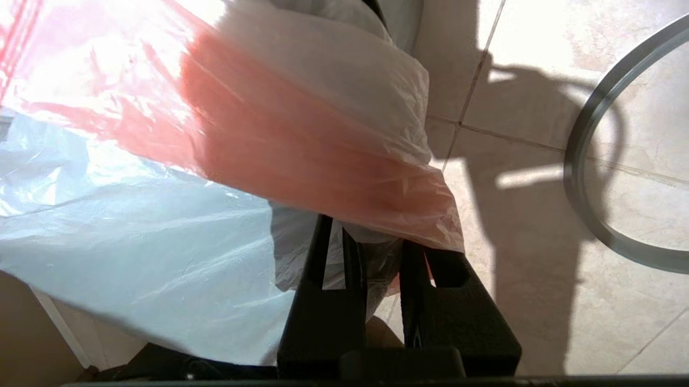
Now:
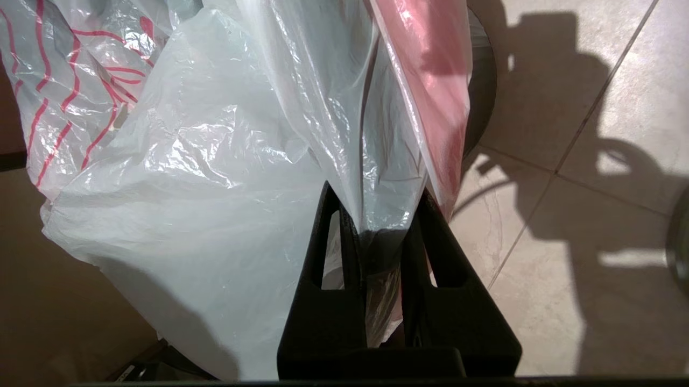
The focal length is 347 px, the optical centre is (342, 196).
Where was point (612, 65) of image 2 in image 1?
[499, 2]
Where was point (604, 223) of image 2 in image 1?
[511, 167]
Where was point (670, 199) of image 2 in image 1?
[565, 134]
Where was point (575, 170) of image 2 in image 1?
[478, 118]
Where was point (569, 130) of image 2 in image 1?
[467, 78]
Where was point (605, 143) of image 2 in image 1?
[502, 86]
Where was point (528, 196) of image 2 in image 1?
[438, 150]
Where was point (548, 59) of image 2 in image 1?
[435, 2]
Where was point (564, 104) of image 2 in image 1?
[458, 49]
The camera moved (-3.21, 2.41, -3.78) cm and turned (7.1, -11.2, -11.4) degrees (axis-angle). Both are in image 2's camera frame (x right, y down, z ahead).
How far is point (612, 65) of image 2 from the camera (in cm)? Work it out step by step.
Match in image 1: (499, 2)
Lens distortion: too large to triangulate
Depth by eye ~ 30.3 cm
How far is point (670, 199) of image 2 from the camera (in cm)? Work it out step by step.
Match in image 1: (565, 134)
Lens distortion: too large to triangulate
Depth by eye ~ 31.1 cm
